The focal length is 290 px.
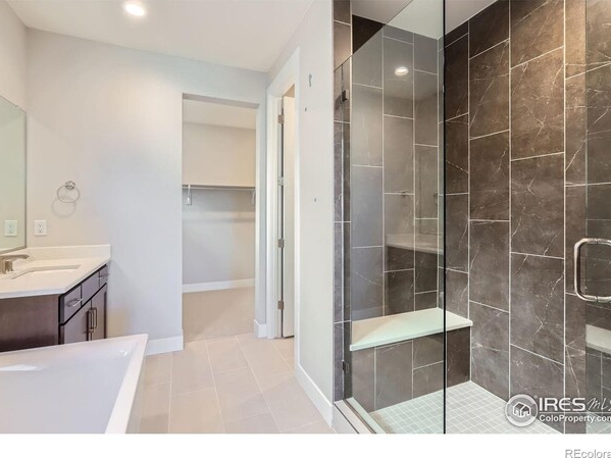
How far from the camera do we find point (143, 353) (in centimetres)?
143

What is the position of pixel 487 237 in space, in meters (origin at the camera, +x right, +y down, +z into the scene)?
(1.30, 0.06, 2.11)

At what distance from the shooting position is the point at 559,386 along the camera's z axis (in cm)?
171

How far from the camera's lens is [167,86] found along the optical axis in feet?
8.64

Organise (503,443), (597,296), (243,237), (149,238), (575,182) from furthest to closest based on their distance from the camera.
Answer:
(243,237) > (149,238) > (575,182) > (597,296) > (503,443)

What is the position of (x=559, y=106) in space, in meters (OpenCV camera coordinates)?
(1.47, -0.71, 1.71)

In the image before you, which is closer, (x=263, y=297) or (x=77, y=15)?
(x=77, y=15)

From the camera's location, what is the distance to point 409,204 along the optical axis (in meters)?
1.78

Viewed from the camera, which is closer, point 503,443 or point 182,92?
point 503,443

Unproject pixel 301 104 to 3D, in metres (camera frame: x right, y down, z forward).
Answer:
(-0.03, -0.93, 2.19)

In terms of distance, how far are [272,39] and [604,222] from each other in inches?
96.9

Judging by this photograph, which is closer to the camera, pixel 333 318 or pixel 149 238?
pixel 333 318

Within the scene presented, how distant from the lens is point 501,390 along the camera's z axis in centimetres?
200

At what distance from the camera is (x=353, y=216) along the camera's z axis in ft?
6.01

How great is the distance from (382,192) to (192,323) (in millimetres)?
2684

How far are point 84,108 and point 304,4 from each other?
193 cm

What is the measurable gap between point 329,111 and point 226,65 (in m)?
1.59

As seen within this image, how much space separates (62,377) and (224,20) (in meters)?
2.41

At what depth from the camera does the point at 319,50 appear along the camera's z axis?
1.92 meters

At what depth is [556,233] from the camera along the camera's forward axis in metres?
1.74

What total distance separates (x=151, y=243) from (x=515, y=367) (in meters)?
2.95

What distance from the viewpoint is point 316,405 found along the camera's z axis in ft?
6.33

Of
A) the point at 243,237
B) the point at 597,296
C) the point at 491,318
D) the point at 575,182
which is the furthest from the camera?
the point at 243,237
